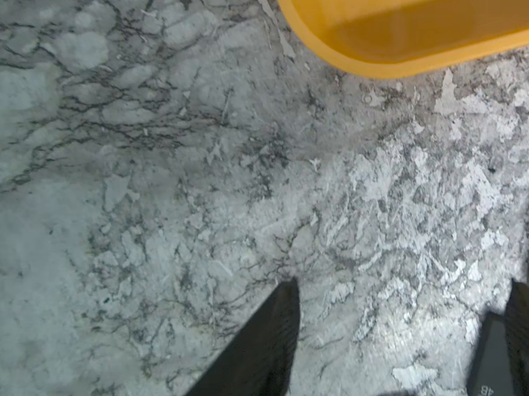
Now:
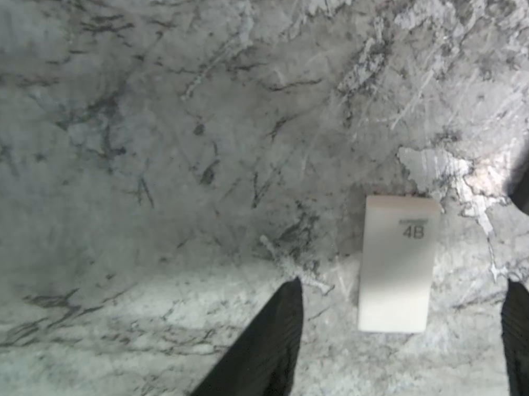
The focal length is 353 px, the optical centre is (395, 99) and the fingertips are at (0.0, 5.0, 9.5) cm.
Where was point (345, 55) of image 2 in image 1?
[353, 321]
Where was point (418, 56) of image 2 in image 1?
[394, 312]
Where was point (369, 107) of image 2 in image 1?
[371, 347]
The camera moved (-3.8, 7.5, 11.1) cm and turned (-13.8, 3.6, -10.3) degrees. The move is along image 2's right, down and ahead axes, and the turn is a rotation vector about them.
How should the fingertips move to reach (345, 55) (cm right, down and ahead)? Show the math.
Match in image 1: (353, 321)
Lens distortion: small, but non-square pixels can throw off triangulation
Depth: about 11.3 cm
Right of the camera = (x - centre x) * depth / focal length = (345 - 395) * 11.3 / 353 = -1.6 cm
Down from the camera = (y - centre y) * depth / focal length = (55 - 99) * 11.3 / 353 = -1.4 cm
From the fingertips = (right, down, depth) - fingertips = (-1.6, -1.4, 11.3) - (0.0, 5.0, 9.5) = (-1.6, -6.4, 1.8) cm
Between the fingers? no
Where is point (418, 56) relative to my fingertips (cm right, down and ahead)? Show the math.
Match in image 1: (394, 312)
Lens distortion: small, but non-square pixels can throw off triangulation
Depth: about 11.5 cm
Right of the camera = (x - centre x) * depth / focal length = (418 - 395) * 11.5 / 353 = 0.7 cm
Down from the camera = (y - centre y) * depth / focal length = (56 - 99) * 11.5 / 353 = -1.4 cm
From the fingertips = (right, down, depth) - fingertips = (0.7, -1.4, 11.5) - (0.0, 5.0, 9.5) = (0.7, -6.4, 2.0) cm
Between the fingers? no
